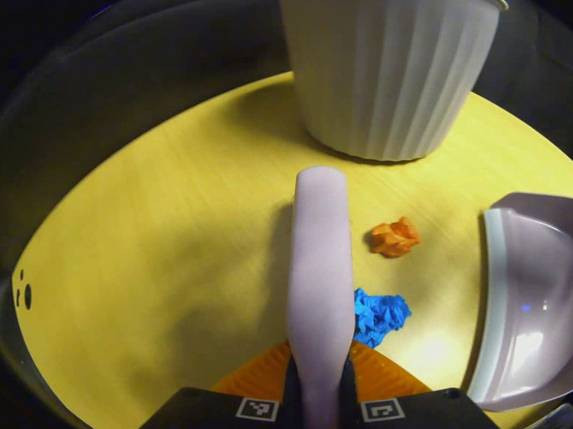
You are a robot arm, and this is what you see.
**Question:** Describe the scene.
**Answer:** A gripper with orange fingers holds a smooth pale lilac object over a yellow surface with a dark surround. A blue crumpled wad and a smaller orange one lie on the surface. A white ribbed bin stands behind them, and what looks like a pale dustpan is at the right edge.

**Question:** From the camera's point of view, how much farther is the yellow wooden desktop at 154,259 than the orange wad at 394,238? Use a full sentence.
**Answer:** The range offset of the yellow wooden desktop at 154,259 beyond the orange wad at 394,238 is 1.3 in.

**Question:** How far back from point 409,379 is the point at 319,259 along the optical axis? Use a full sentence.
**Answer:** Relative to point 409,379, the point at 319,259 is further back by 1.9 in.

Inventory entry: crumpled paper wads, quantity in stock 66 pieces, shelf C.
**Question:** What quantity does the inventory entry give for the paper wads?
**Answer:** 66 pieces

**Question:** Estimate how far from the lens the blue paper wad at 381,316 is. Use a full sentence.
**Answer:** From the lens, the blue paper wad at 381,316 is about 5.1 in away.

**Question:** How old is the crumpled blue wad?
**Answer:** Can't tell from the photo.

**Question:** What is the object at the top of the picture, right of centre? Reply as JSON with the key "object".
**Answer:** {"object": "white ribbed bin"}

